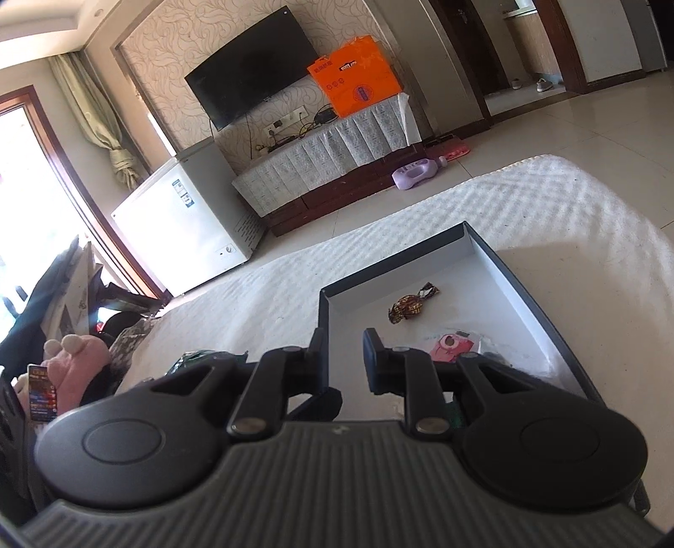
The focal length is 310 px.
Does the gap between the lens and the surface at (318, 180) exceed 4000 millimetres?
No.
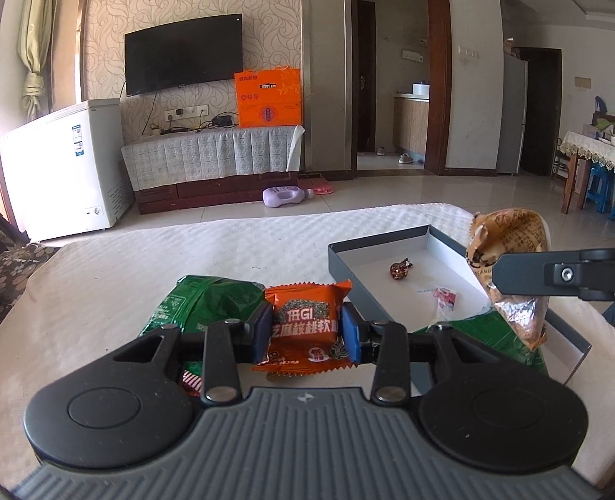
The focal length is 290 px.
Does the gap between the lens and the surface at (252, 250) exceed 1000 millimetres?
No.
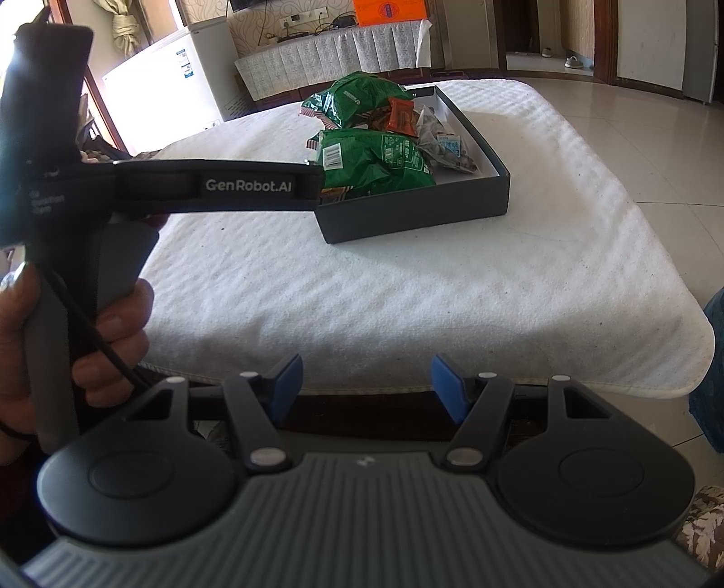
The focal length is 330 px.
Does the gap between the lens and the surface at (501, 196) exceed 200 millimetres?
Yes.
